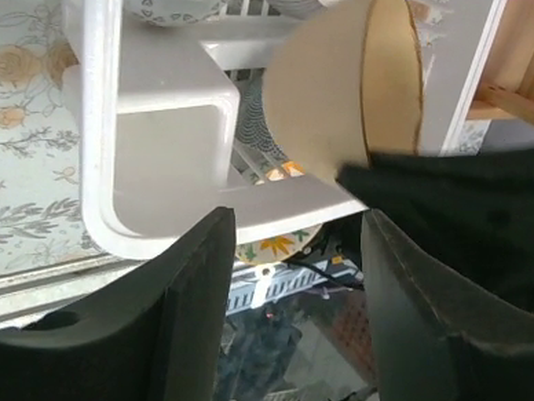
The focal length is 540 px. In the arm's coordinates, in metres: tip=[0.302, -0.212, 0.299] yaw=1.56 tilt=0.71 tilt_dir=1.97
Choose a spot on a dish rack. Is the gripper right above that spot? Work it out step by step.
Dish rack: at (150, 93)
Where the gripper would land: (105, 39)
Gap right in the image ≈ 0.032 m
Gap up in the image ≈ -0.058 m
Image right, in the arm's axes = (cos(yaw), sin(yaw)) = (cos(1.56), sin(1.56)) = (0.011, 1.000)
Image up, in the arm's axes = (-sin(yaw), cos(yaw)) = (-1.000, 0.011)
Move = gap right · image right + gap up · image up = 0.032 · (0.011, 1.000) + (-0.058) · (-1.000, 0.011) = (0.058, 0.031) m
Goal = tip + move = (0.302, -0.212) + (0.058, 0.031) = (0.360, -0.181) m
Distance to move = √(0.058² + 0.031²) = 0.066 m
Lined up (within 0.02 m)? 0.066 ≥ 0.02, so no
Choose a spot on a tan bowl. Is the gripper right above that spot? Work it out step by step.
Tan bowl: at (343, 79)
Where the gripper would land: (105, 39)
Gap right in the image ≈ 0.071 m
Gap up in the image ≈ -0.008 m
Image right, in the arm's axes = (cos(yaw), sin(yaw)) = (cos(1.56), sin(1.56)) = (0.011, 1.000)
Image up, in the arm's axes = (-sin(yaw), cos(yaw)) = (-1.000, 0.011)
Move = gap right · image right + gap up · image up = 0.071 · (0.011, 1.000) + (-0.008) · (-1.000, 0.011) = (0.009, 0.071) m
Goal = tip + move = (0.302, -0.212) + (0.009, 0.071) = (0.311, -0.141) m
Distance to move = √(0.009² + 0.071²) = 0.072 m
Lined up (within 0.02 m)? 0.072 ≥ 0.02, so no
